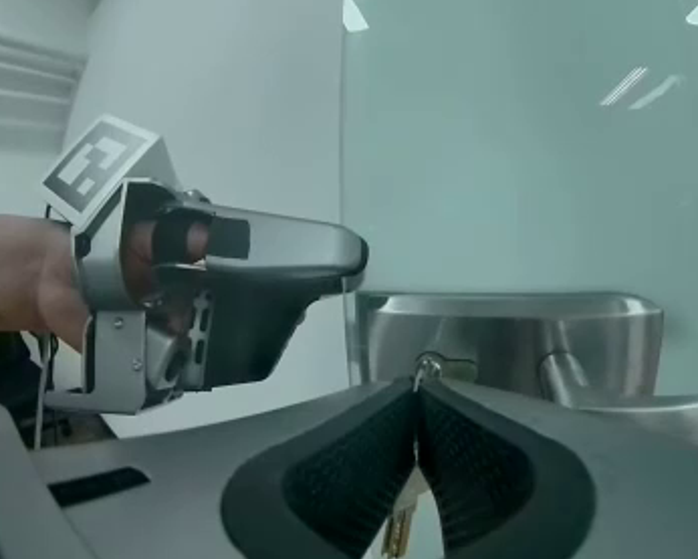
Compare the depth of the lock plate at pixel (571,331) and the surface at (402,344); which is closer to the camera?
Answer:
The lock plate at pixel (571,331).
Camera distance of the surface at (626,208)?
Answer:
Approx. 4.5 inches.
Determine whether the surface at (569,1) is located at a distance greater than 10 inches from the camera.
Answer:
Nope.
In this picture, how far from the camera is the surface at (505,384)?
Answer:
Approx. 5.6 inches.
